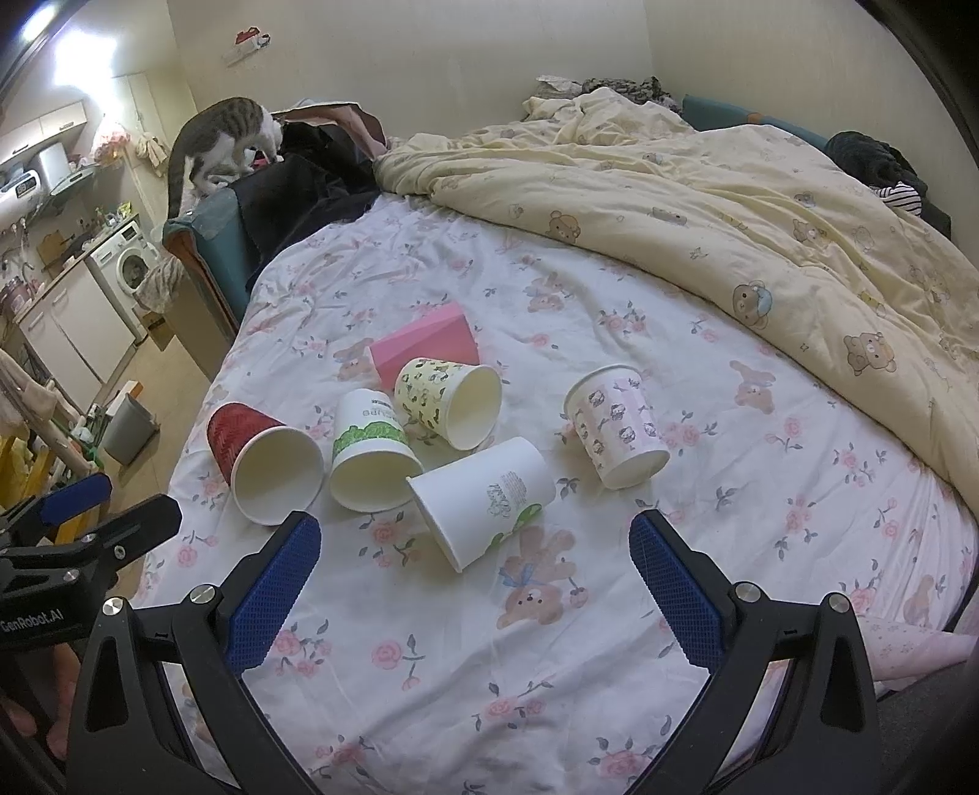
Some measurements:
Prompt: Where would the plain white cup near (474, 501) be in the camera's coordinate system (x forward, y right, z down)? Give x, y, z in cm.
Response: (21.5, 0.0, 5.5)

